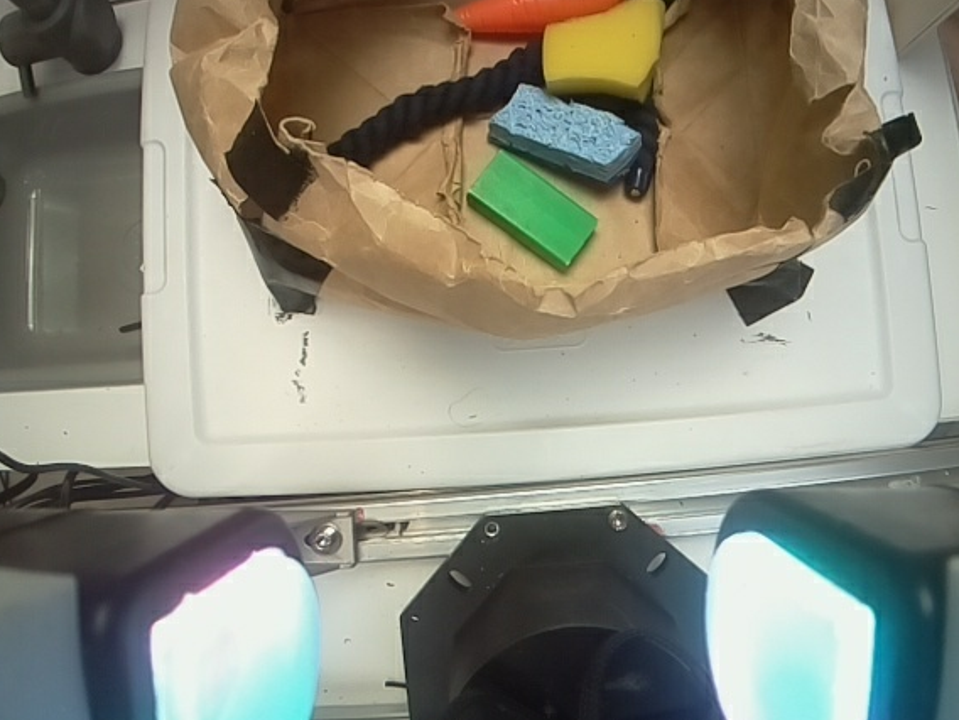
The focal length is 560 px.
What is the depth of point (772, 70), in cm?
27.5
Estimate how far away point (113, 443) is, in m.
0.282
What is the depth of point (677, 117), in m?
0.287
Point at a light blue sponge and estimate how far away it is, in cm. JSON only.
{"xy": [586, 141], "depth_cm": 26.2}
